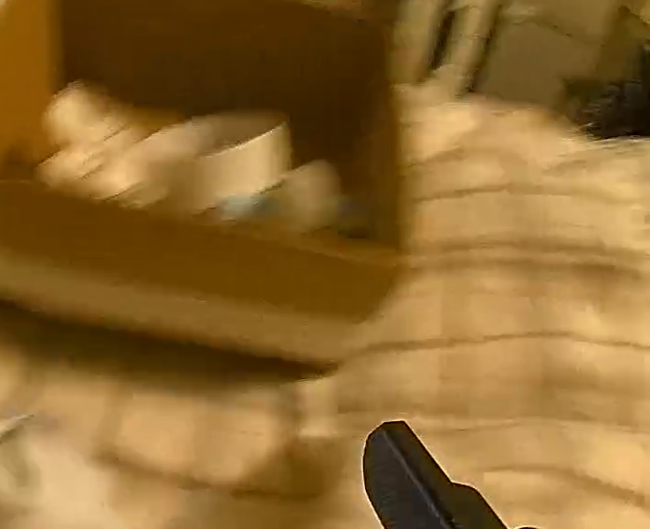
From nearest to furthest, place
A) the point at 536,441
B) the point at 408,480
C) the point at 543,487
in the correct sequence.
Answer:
the point at 408,480 < the point at 543,487 < the point at 536,441

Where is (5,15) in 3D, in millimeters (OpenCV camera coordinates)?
(-162, -136, 243)

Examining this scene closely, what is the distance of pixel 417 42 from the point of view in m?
1.791

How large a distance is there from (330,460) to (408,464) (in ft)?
0.489

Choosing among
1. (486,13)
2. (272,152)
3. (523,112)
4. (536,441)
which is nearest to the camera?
(536,441)

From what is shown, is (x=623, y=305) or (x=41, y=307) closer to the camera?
(x=41, y=307)

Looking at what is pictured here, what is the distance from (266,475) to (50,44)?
0.292m

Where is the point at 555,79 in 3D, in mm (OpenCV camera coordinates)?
(864, -637, 1833)

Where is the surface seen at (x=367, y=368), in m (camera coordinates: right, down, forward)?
(0.023, 0.053, 0.288)

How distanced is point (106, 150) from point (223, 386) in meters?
0.134

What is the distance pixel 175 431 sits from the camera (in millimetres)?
239

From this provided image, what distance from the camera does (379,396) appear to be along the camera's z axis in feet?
0.892

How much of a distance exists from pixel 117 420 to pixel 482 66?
1899 mm

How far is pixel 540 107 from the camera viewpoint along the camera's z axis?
1.907 m

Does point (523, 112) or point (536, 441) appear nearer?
point (536, 441)

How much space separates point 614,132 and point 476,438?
50.29 inches

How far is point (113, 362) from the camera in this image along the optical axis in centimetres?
25.5

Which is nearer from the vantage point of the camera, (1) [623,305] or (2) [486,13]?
(1) [623,305]

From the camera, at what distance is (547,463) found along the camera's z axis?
20.9 cm

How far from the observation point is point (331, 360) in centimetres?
27.3

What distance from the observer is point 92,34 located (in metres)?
0.322

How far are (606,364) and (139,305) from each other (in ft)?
0.774

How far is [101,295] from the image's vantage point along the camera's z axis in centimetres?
23.1
